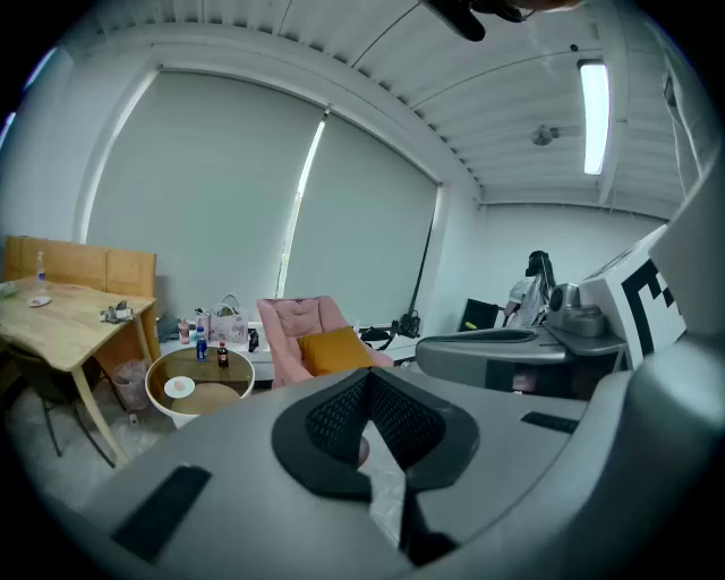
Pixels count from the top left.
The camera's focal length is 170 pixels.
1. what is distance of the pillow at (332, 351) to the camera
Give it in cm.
94.5 cm or so.
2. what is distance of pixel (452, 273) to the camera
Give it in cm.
233.7 cm or so.
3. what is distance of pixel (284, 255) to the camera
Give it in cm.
128.9 cm or so.
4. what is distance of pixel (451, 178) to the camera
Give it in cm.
197.2 cm or so.
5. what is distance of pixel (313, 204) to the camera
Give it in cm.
128.1 cm or so.
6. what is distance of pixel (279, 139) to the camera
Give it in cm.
100.1 cm or so.
